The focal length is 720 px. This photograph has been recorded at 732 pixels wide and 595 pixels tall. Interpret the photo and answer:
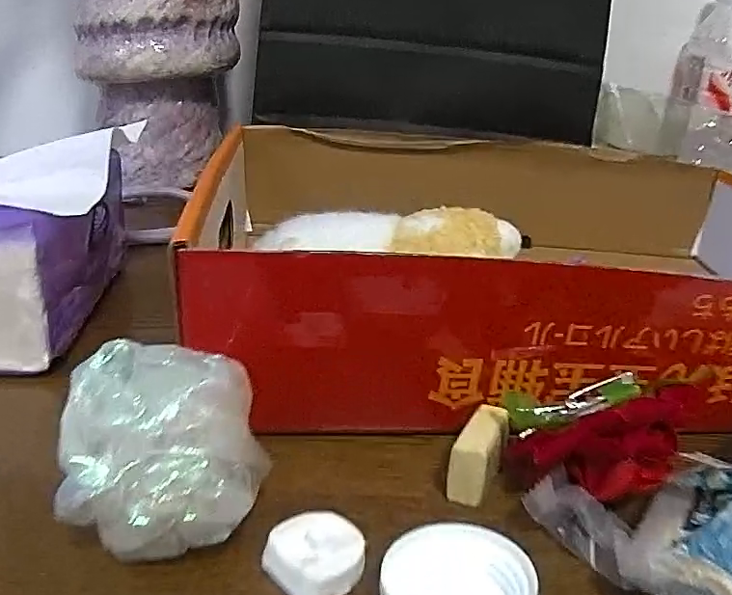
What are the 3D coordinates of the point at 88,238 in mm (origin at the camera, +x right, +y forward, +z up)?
(-130, 321, 31)

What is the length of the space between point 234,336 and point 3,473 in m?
0.098

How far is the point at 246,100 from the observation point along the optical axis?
0.629 meters

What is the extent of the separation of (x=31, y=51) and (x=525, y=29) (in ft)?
1.475

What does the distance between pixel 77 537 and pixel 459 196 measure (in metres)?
0.325

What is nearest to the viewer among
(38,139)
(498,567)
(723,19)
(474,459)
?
(498,567)

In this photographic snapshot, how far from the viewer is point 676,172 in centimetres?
45.7

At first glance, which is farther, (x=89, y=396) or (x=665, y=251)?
(x=665, y=251)

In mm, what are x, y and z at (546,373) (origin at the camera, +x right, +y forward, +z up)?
(65, 252, -27)

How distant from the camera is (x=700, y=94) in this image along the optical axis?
1.869 ft

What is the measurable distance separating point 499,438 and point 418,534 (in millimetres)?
53

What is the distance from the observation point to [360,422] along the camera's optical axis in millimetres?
255

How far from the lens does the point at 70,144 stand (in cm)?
32.0

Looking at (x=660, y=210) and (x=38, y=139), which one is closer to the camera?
(x=660, y=210)

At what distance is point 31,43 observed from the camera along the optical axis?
613 millimetres

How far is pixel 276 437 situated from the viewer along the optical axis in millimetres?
255

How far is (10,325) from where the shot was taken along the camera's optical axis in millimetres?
278

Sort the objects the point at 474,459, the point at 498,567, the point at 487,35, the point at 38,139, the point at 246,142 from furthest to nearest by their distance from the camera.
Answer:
the point at 38,139 → the point at 487,35 → the point at 246,142 → the point at 474,459 → the point at 498,567

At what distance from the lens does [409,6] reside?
19.82 inches

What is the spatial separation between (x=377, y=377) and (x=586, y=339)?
7.5 centimetres

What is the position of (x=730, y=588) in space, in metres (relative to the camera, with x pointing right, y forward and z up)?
(0.096, 0.160, -0.073)

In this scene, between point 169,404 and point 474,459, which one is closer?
point 169,404

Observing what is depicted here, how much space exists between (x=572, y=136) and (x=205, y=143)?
0.936ft
